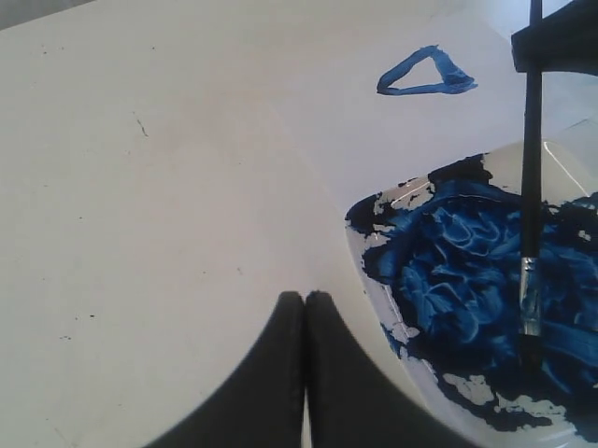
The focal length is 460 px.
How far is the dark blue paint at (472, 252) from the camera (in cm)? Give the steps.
True size ≈ 21.8 cm
Edges: (472, 158), (472, 413)
Size in pixels = 413 - 158 = 255 px
Depth = focal length · true size / size in pixels = 460 · 21.8 / 255 = 39.3 cm
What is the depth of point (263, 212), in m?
0.424
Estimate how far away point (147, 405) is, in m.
0.334
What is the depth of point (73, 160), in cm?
46.5
